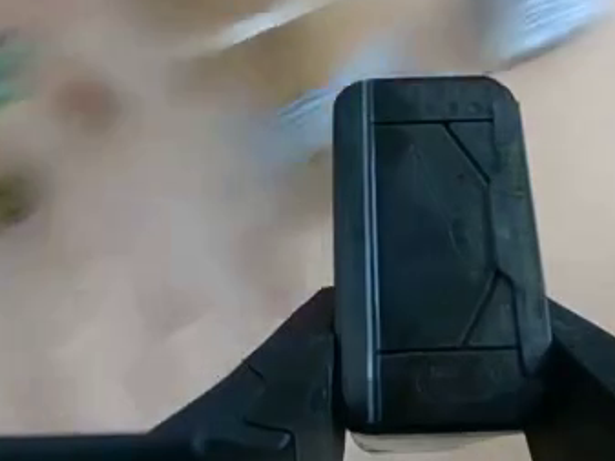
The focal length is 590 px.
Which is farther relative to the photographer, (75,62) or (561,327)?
(75,62)

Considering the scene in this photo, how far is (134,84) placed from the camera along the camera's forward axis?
46.7cm

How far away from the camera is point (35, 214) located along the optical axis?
0.447 metres

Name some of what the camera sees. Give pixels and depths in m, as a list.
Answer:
- small black tin (444,228): 0.085 m

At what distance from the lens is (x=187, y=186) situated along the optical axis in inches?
16.72

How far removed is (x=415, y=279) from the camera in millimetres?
83

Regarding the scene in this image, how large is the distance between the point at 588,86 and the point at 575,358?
0.608 ft

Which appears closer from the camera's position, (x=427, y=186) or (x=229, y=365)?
(x=427, y=186)

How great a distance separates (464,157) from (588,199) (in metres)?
0.146

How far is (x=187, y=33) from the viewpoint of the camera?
47.2cm

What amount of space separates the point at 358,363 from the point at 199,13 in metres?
0.448

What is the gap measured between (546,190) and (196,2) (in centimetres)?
36.2

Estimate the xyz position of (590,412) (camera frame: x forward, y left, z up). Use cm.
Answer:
(6.8, -3.4, -2.2)

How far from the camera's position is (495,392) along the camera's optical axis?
0.078m

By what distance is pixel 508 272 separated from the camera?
0.082m

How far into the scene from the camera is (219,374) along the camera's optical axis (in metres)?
0.374

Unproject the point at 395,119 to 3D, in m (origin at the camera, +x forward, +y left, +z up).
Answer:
(0.091, -0.014, 0.017)

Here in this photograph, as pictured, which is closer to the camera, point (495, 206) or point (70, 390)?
point (495, 206)
